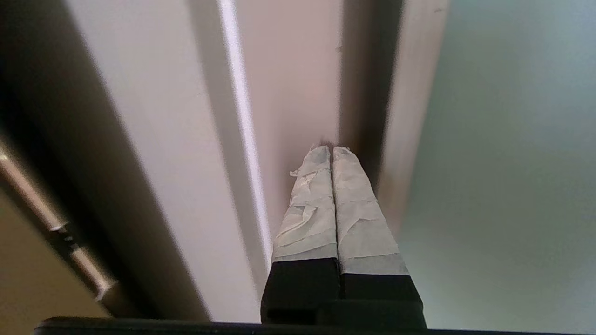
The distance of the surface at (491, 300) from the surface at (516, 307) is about 16 mm.
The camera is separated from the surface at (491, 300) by 197 mm.
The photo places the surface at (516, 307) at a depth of 197 mm.
